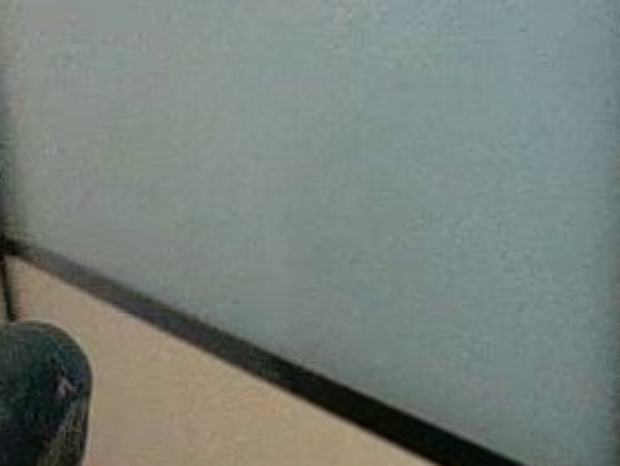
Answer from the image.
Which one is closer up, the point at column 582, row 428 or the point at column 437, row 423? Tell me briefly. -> The point at column 582, row 428 is closer to the camera.
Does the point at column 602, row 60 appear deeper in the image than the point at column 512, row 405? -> No.
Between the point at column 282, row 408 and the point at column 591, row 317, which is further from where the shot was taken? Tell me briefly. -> The more distant is the point at column 282, row 408.
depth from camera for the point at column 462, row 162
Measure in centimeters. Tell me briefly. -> Roughly 42.2cm from the viewpoint.
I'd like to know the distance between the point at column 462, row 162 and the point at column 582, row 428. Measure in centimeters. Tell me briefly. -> Straight line: 12.9cm.
